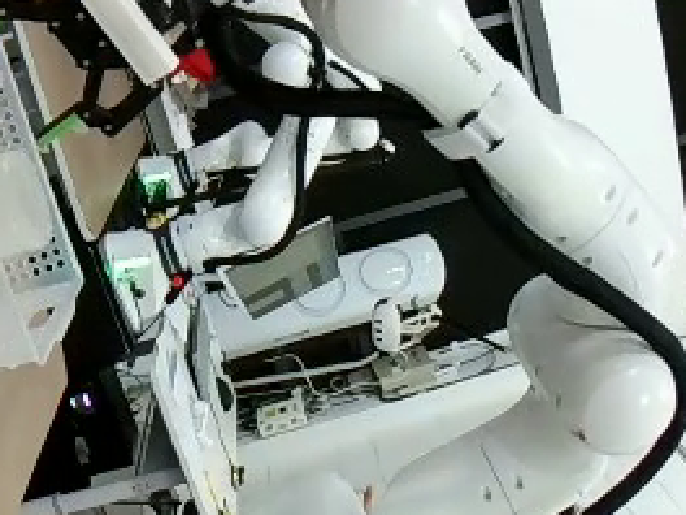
the spot at pixel <336, 308> depth from viewpoint (feet)	10.9
the spot at pixel <323, 383> distance from lens (feet)	16.6
camera range to the spot at pixel <518, 14> (feet)	14.1
more distant: the spot at pixel <157, 201> or the spot at pixel <165, 300>	spot at pixel <157, 201>
the spot at pixel <274, 453> camera range (feet)	15.5
distance from the spot at pixel <336, 308> to the spot at pixel <518, 14> (feet)	6.1
the spot at pixel <157, 201> to the spot at pixel <471, 339> straight line (feet)	8.9
